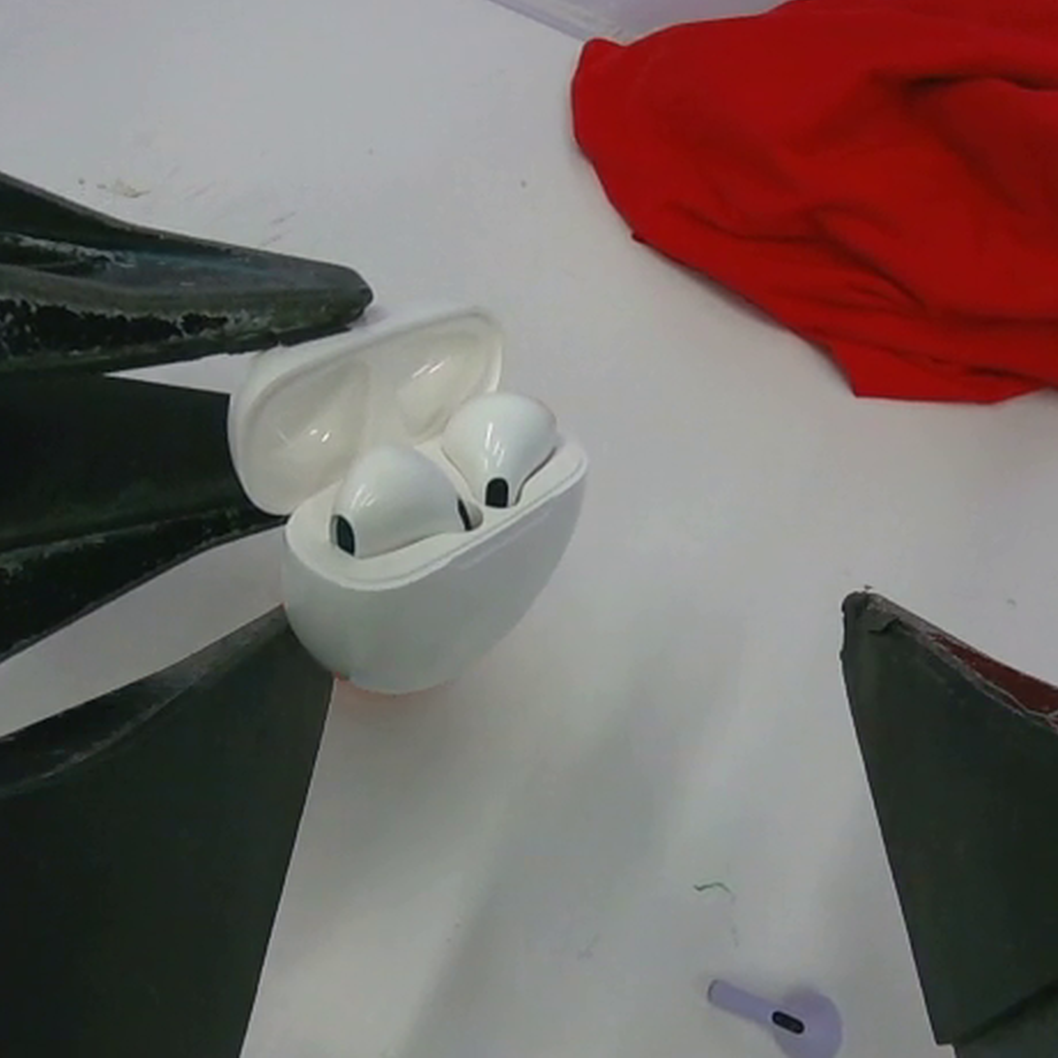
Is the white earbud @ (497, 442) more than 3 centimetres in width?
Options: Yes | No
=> No
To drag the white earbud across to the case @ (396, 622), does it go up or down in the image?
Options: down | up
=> down
